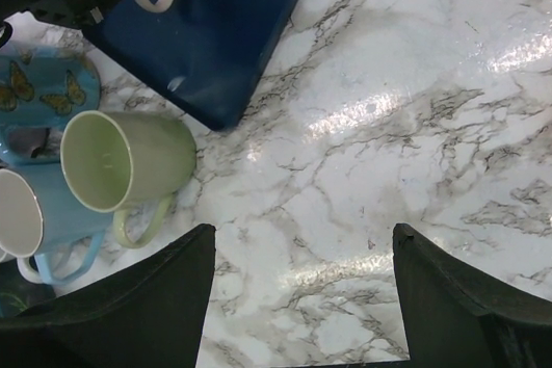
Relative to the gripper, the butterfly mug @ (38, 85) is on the left.
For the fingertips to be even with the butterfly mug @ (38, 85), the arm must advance 0.24 meters.
